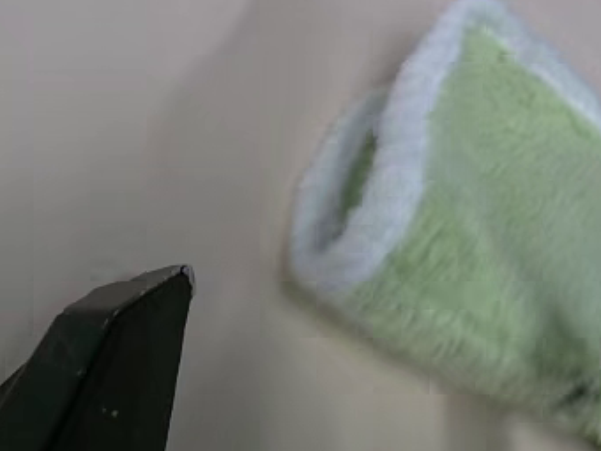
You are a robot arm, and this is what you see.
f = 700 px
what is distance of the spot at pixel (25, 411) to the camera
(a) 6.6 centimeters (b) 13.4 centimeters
a

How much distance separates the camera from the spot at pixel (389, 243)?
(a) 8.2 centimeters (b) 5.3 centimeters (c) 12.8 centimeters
c

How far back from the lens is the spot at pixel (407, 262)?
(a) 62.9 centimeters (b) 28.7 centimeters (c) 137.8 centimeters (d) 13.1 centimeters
d

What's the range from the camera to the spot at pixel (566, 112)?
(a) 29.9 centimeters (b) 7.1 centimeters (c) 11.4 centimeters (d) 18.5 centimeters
d

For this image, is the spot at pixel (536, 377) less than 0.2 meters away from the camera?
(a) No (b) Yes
b

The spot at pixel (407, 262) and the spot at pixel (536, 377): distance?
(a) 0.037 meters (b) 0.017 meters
a

